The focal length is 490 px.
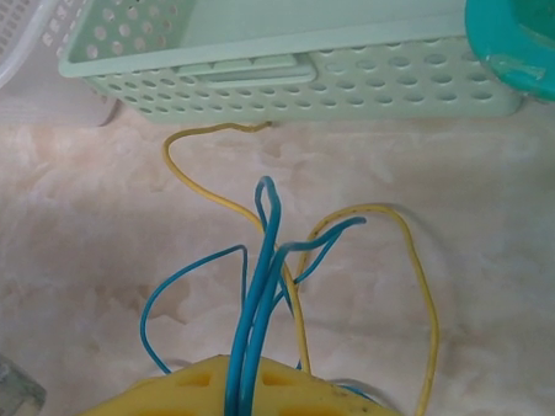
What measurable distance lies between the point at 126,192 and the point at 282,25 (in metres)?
0.158

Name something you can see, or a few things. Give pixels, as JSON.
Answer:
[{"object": "blue cable", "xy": [254, 303]}]

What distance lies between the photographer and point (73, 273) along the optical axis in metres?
0.324

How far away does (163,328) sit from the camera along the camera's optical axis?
0.901 feet

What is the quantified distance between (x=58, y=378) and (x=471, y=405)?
0.235 m

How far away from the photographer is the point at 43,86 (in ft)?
0.962

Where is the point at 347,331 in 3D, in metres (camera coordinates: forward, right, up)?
(0.231, 0.032, -0.058)

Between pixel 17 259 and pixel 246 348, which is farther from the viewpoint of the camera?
pixel 17 259

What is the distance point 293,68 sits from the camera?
22.9 centimetres

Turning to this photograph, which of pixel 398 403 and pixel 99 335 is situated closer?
pixel 398 403

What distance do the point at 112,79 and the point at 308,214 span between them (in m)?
0.143

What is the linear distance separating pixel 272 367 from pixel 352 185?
0.603ft

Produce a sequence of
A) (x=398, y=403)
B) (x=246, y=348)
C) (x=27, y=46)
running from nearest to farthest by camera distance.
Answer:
(x=246, y=348) → (x=398, y=403) → (x=27, y=46)

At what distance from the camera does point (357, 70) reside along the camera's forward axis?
0.733 ft

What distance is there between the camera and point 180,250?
0.292 meters

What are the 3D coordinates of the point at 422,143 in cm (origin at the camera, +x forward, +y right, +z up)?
(25.3, 7.3, 3.3)

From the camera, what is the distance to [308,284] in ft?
0.815

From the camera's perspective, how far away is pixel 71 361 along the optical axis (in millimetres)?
294
